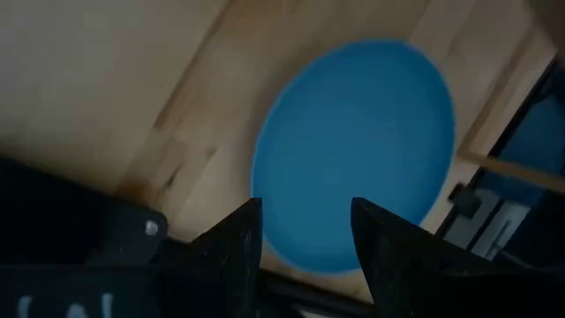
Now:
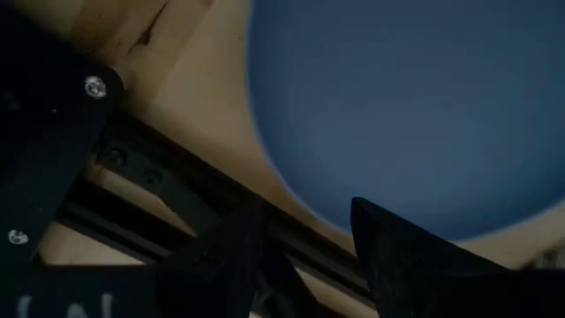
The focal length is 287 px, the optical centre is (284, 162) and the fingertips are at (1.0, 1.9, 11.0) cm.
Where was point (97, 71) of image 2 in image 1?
[152, 217]
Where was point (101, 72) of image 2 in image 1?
[154, 217]
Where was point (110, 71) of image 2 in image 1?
[158, 213]
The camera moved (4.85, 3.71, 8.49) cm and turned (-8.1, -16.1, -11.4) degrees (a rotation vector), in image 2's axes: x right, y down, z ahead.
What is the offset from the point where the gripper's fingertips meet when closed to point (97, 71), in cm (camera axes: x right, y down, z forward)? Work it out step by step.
In image 1: (152, 217)
Lens distortion: small
Without the rotation = (152, 217) rotated by (8.1, 16.1, 11.4) degrees = (238, 156)
Shift in x = 238 - 97 = 141 px
Pixels from centre = 238 - 284 = -46 px
Depth = (focal length × move right - pixels from centre × move ahead) / shift = (287 × 4.85 - (-46) × 8.49) / 141 = (1391.95 - (-390.54)) / 141 = 1782.49 / 141 = 12.6 cm
Right of the camera = (x - centre x) × depth / focal length = (97 - 284) × 12.6 / 287 = -8.2 cm
Down from the camera = (y - centre y) × depth / focal length = (71 - 162) × 12.6 / 287 = -4.0 cm
Offset = (right, down, depth) - fingertips = (-8.2, -4.0, 12.6) - (1.0, 1.9, 11.0) = (-9.2, -5.9, 1.6) cm
Would the fingertips close on that exact spot? no
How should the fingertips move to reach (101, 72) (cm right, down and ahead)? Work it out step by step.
In image 1: (154, 217)
Lens distortion: small
Without the rotation = (154, 217) rotated by (8.1, 16.1, 11.4) degrees = (239, 156)
Shift in x = 239 - 101 = 138 px
Pixels from centre = 239 - 284 = -45 px
Depth = (focal length × move right - pixels from centre × move ahead) / shift = (287 × 4.85 - (-45) × 8.49) / 138 = (1391.95 - (-382.05)) / 138 = 1774 / 138 = 12.9 cm
Right of the camera = (x - centre x) × depth / focal length = (101 - 284) × 12.9 / 287 = -8.2 cm
Down from the camera = (y - centre y) × depth / focal length = (72 - 162) × 12.9 / 287 = -4.0 cm
Offset = (right, down, depth) - fingertips = (-8.2, -4.0, 12.9) - (1.0, 1.9, 11.0) = (-9.2, -5.9, 1.9) cm
Would the fingertips close on that exact spot? no
